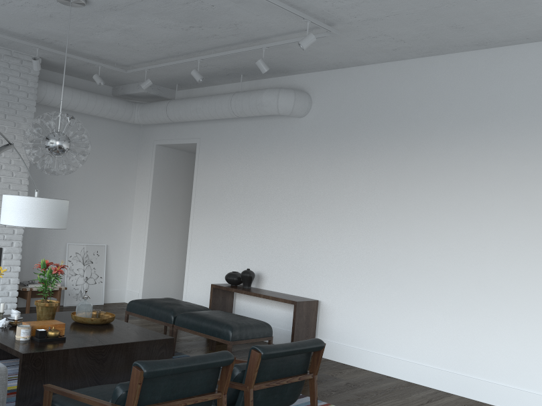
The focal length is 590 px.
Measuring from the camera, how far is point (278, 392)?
378 cm

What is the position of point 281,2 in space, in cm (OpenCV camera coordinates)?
(8, -158, 469)

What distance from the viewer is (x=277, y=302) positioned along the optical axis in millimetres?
7038

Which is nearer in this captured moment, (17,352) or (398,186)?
(17,352)

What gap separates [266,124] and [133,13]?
244 centimetres

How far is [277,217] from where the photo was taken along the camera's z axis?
7150 mm

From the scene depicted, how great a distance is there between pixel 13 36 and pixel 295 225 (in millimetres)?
3786

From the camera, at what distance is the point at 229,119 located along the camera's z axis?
7.86 meters

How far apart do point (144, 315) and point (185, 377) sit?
10.7 ft

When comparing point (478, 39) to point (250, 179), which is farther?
point (250, 179)

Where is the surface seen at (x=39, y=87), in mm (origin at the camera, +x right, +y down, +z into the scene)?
(-2915, -1454, 7443)

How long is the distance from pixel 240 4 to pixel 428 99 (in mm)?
2160

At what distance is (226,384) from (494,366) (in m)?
3.00

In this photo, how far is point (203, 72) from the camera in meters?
7.42

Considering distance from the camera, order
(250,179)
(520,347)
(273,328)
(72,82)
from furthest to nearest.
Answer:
1. (72,82)
2. (250,179)
3. (273,328)
4. (520,347)

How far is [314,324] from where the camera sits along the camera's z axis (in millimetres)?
6547

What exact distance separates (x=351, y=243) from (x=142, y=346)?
2.65 meters

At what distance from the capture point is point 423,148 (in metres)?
5.94

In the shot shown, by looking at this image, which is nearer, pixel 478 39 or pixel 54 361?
pixel 54 361

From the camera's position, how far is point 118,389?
300cm

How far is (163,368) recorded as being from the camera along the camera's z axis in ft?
9.64

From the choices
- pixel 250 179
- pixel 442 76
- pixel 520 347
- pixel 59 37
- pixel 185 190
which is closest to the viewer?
pixel 520 347

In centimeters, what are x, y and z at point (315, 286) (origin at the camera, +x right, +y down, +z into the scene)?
(50, 94, 668)
